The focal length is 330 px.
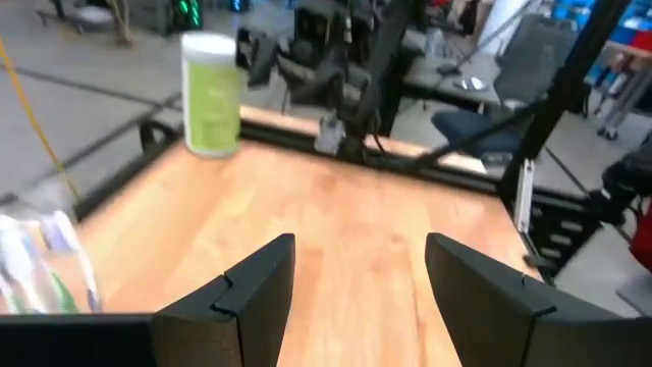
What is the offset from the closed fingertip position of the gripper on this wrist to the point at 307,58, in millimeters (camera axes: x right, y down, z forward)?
(-37, -179, 302)

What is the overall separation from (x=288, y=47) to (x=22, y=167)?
2105 mm

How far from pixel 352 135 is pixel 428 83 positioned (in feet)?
1.99

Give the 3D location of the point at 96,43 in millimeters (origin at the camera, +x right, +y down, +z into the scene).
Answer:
(-2489, -1535, 3497)

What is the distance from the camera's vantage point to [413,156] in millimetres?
771

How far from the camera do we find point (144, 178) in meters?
0.57

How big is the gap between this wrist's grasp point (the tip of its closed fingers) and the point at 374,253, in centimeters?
43.0

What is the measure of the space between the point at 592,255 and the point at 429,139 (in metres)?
1.36

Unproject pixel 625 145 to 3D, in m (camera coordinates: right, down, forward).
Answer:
(3.579, -0.500, 3.944)

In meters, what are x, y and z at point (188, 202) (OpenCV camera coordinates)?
(-0.231, 0.026, 0.543)

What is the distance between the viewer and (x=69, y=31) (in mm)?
3612

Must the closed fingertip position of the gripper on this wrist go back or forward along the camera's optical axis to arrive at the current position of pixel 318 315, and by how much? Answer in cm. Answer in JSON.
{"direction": "forward", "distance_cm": 30.8}

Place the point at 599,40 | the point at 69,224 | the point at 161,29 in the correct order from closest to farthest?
1. the point at 69,224
2. the point at 599,40
3. the point at 161,29

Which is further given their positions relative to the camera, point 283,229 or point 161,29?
point 161,29

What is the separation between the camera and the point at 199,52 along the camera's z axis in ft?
1.80

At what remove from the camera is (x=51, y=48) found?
3138 millimetres

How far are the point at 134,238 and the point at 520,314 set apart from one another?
0.51 meters

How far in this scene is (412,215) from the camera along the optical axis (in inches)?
24.73

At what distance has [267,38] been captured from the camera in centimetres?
40.1

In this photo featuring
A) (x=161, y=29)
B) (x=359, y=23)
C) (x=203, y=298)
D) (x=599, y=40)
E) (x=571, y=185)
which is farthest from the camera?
(x=161, y=29)

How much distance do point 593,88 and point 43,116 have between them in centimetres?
610.5

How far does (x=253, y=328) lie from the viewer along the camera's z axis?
2.64 inches

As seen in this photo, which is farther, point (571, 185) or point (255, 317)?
point (571, 185)

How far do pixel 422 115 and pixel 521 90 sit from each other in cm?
116.2

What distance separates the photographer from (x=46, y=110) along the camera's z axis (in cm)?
226.7

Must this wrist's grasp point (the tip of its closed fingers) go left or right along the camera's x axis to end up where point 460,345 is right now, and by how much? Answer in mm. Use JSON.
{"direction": "right", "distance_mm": 24}

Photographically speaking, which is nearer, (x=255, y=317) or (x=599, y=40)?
(x=255, y=317)
